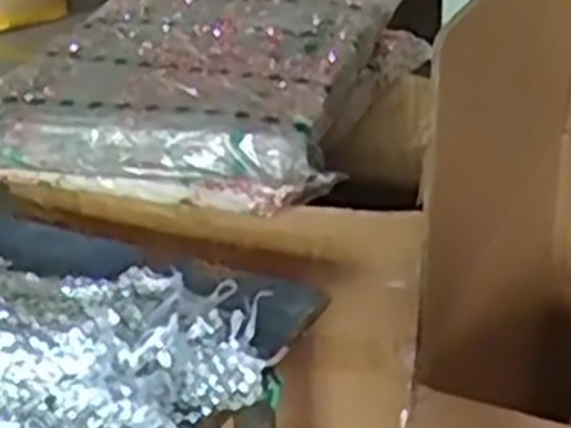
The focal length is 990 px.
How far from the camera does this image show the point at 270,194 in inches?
37.93

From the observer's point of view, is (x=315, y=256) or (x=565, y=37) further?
(x=565, y=37)

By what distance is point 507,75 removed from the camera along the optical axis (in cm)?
138.1

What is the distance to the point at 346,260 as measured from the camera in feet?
3.347

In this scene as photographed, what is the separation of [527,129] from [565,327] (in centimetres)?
29.5

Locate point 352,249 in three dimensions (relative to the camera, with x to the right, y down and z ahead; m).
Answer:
(0.068, 0.036, 1.009)

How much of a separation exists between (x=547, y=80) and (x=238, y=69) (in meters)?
0.509

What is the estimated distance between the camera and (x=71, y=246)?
946 mm

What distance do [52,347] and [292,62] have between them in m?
0.482

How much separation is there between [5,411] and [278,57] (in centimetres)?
53.1

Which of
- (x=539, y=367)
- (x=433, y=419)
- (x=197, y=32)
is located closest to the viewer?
(x=433, y=419)

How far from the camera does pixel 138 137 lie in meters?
0.924

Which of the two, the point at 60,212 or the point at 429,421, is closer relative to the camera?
the point at 429,421

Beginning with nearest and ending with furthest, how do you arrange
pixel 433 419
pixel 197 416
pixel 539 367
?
pixel 197 416 → pixel 433 419 → pixel 539 367

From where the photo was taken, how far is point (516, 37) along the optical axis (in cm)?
132.3

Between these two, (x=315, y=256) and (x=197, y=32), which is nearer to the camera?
(x=315, y=256)

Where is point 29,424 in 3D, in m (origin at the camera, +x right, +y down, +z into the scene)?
(-0.168, 0.138, 0.666)

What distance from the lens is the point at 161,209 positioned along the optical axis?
1041mm

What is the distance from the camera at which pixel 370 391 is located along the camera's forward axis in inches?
44.07

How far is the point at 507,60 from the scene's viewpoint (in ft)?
4.473

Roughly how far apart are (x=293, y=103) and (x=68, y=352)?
1.195 feet

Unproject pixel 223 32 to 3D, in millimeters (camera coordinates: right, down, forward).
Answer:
(-74, -217, 1182)

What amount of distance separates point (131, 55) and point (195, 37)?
0.095 meters
